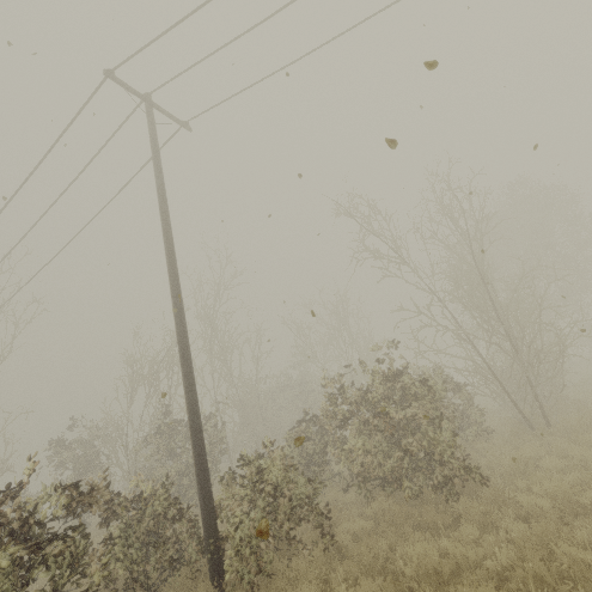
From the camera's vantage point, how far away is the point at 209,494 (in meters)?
7.83

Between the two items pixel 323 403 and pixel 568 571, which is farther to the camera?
pixel 323 403

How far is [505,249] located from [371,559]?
101 ft

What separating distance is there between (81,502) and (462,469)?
716cm

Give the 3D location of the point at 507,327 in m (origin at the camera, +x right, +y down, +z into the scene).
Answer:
(7.70, 1.09, 13.97)

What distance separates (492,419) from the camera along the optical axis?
54.9ft

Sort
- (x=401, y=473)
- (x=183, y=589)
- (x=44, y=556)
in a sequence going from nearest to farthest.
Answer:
(x=44, y=556), (x=183, y=589), (x=401, y=473)

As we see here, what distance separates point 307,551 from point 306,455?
5.20 metres

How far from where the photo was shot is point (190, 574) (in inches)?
334

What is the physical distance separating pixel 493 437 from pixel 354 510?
6397 mm

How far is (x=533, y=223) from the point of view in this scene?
3035cm

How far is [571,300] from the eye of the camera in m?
27.4

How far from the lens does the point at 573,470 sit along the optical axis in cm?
800

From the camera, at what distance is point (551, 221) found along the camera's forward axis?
28749 millimetres

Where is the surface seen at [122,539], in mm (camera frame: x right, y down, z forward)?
(-3262, 4564, 7551)

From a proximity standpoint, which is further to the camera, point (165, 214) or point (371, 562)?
point (165, 214)

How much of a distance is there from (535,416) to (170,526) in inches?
517

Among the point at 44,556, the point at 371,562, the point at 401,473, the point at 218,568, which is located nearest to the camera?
the point at 44,556

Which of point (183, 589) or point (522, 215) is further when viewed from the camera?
point (522, 215)

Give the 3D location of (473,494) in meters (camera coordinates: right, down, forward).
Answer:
(4.03, 4.48, 8.99)

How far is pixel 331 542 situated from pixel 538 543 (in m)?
3.68

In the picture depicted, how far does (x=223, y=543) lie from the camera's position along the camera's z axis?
295 inches

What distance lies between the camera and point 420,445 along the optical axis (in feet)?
29.0
